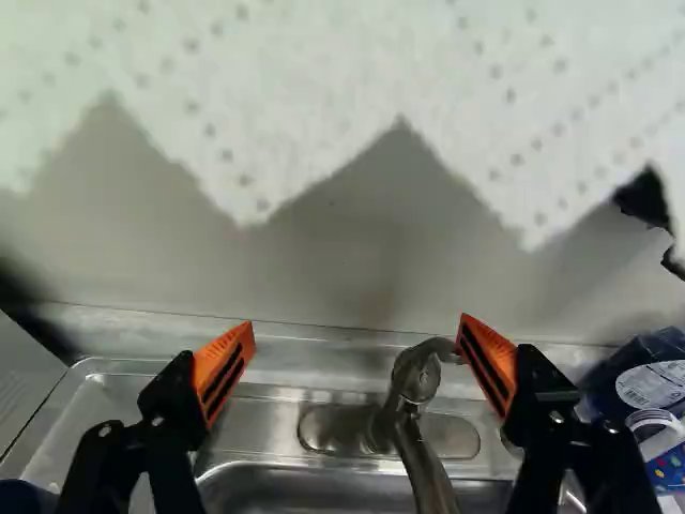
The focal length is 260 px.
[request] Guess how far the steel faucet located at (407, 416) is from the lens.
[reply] around 0.273 m
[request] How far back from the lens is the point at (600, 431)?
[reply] around 0.098 m
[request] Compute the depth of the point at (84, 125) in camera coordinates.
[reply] around 0.213 m
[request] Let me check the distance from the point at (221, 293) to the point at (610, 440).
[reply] around 0.383 m
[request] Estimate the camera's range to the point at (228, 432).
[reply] around 0.363 m
